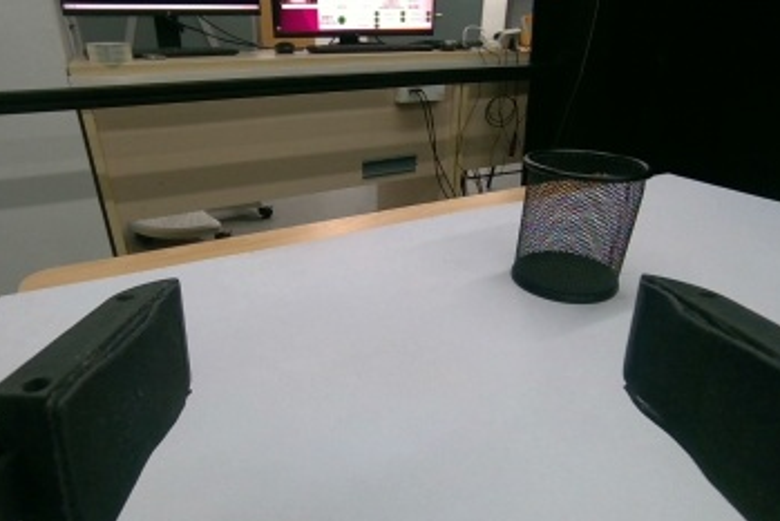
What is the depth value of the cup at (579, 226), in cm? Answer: 34.2 centimeters.
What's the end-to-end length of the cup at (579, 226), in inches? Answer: 5.0 inches.
